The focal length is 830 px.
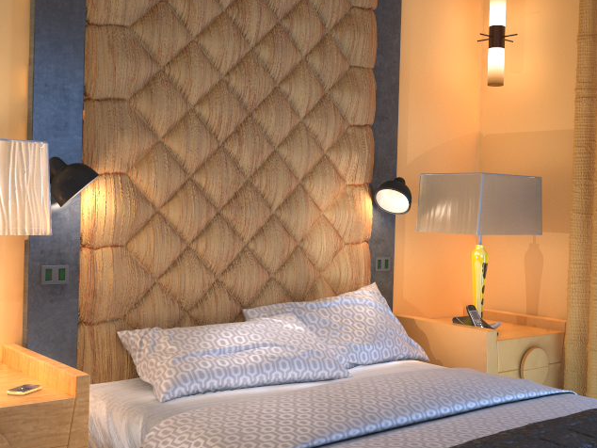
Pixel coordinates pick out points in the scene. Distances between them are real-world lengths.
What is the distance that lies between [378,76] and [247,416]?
2.15 metres

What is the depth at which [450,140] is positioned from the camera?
466 centimetres

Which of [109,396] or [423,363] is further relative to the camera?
[423,363]

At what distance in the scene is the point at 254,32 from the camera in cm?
374

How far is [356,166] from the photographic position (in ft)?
13.5

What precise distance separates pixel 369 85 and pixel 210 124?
3.06 ft

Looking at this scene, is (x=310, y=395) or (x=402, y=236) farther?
(x=402, y=236)

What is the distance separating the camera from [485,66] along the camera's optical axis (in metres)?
4.77

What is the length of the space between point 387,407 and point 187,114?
1561 millimetres

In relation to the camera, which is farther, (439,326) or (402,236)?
(402,236)

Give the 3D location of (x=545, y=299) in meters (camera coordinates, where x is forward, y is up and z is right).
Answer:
(4.42, -0.41, 1.33)

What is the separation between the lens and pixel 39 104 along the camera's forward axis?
3215 millimetres

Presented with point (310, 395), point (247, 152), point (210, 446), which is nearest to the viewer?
point (210, 446)

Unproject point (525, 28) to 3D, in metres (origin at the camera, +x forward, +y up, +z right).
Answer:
(4.54, 1.08, 1.26)

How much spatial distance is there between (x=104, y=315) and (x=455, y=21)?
257 cm

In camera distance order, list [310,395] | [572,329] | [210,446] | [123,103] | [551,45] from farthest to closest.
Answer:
1. [551,45]
2. [572,329]
3. [123,103]
4. [310,395]
5. [210,446]

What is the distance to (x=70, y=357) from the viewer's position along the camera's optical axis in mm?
3324

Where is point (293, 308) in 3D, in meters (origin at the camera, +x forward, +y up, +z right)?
(3.82, -0.38, -0.02)

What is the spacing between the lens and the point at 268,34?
3.81 m

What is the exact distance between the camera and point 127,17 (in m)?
3.38

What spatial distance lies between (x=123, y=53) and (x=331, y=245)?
1343mm

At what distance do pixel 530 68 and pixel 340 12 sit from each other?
1185 millimetres

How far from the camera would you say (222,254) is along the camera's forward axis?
12.0 feet
